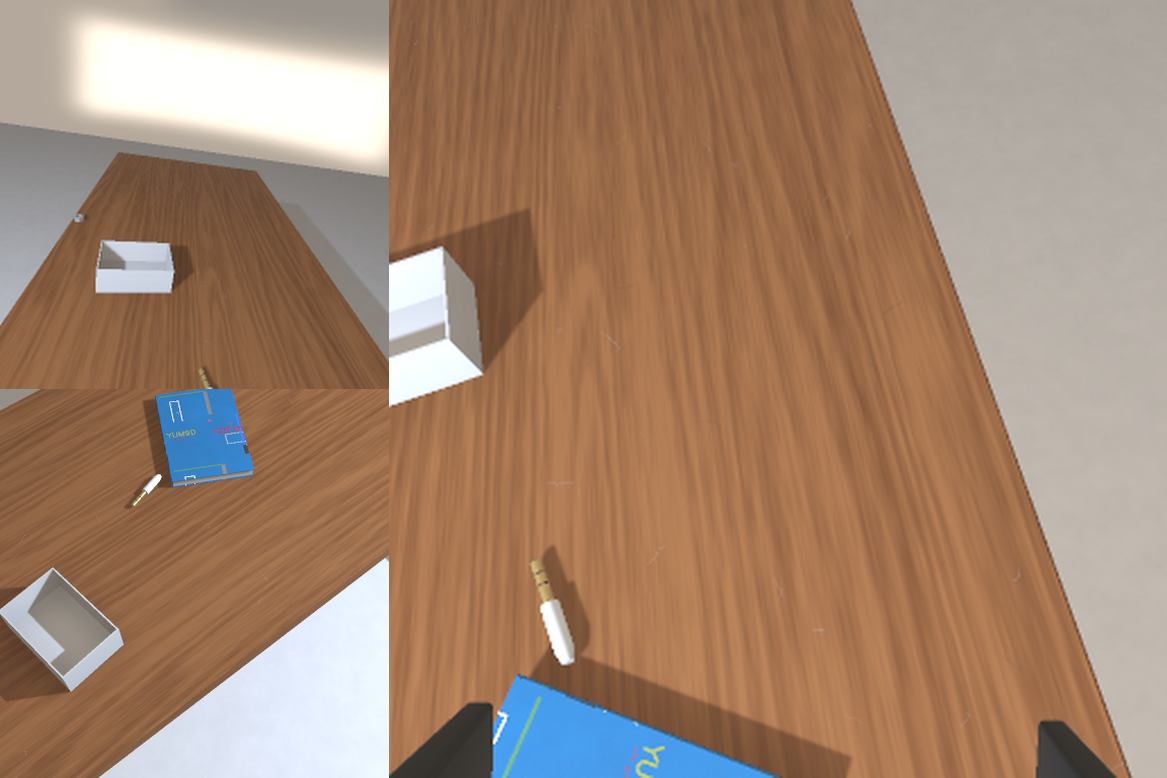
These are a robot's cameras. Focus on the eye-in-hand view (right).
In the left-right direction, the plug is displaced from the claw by 128 mm to the left.
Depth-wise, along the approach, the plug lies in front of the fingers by 306 mm.
